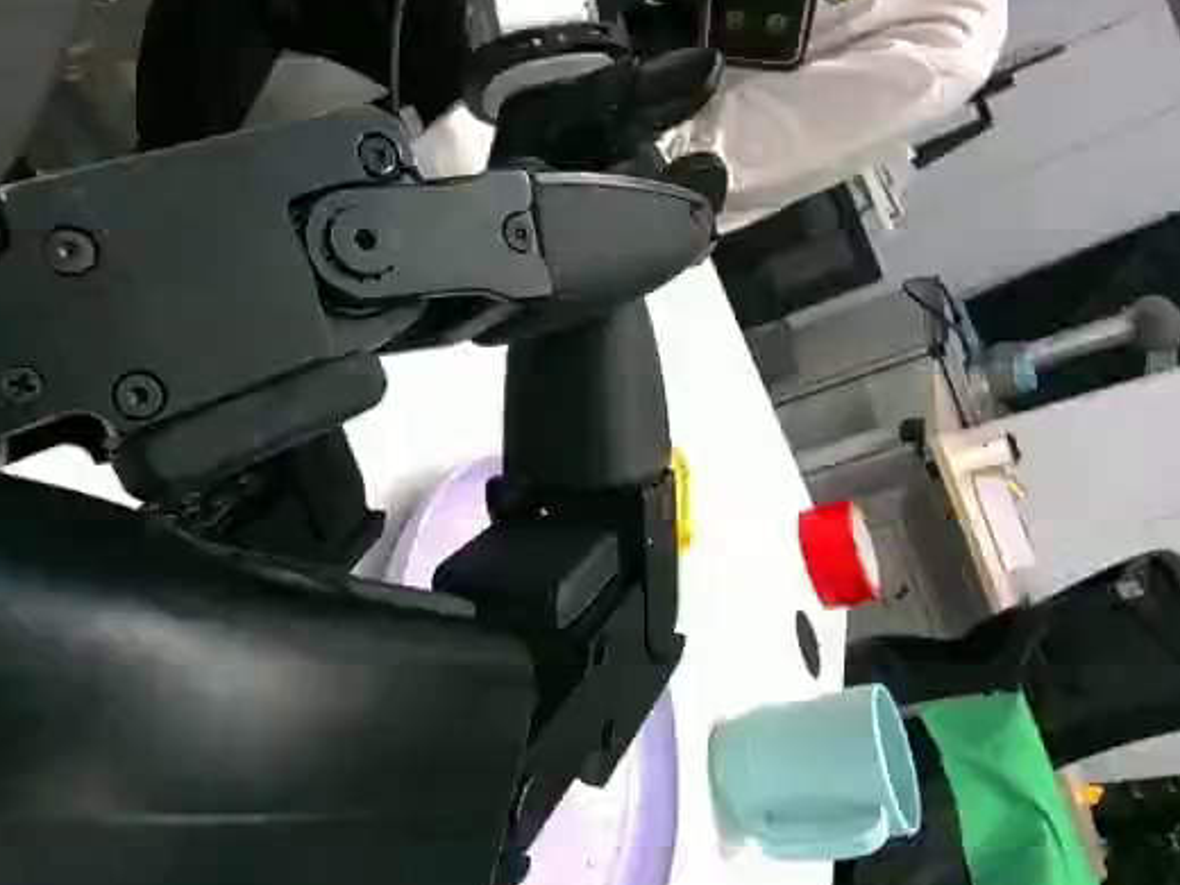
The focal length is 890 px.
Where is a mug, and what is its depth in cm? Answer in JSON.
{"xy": [815, 765], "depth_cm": 46.4}
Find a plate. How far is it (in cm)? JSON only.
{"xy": [602, 877], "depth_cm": 34.6}
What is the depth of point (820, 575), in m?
0.766
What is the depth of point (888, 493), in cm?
175.2
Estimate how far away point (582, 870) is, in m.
0.338
